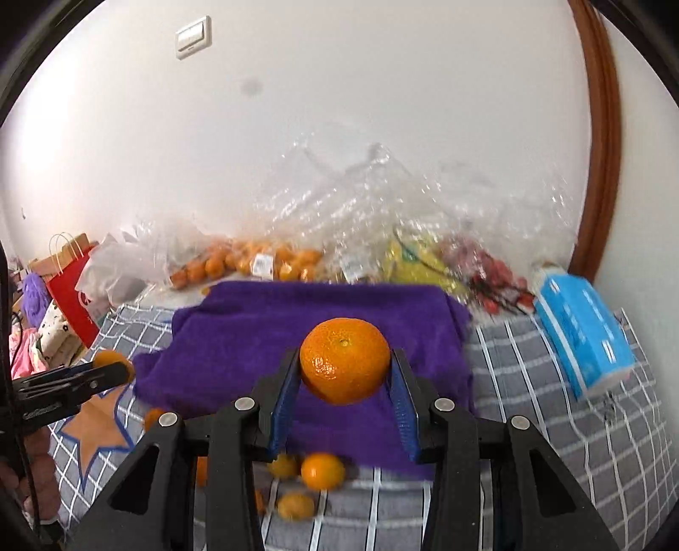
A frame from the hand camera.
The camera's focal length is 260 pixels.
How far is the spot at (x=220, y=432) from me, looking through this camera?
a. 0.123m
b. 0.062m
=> b
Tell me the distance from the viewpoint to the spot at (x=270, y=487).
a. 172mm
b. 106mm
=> a
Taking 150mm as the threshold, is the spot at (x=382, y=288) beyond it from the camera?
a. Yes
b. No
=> a
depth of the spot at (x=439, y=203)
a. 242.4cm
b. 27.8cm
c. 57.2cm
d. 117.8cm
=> b
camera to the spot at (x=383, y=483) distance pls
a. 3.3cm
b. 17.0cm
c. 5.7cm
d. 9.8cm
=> b
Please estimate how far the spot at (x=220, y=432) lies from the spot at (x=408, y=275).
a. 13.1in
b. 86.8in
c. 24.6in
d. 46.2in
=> a
